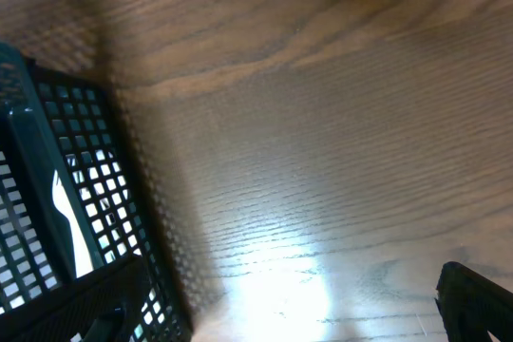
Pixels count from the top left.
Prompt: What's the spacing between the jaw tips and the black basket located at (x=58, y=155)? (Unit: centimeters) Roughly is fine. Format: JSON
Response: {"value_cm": 18}

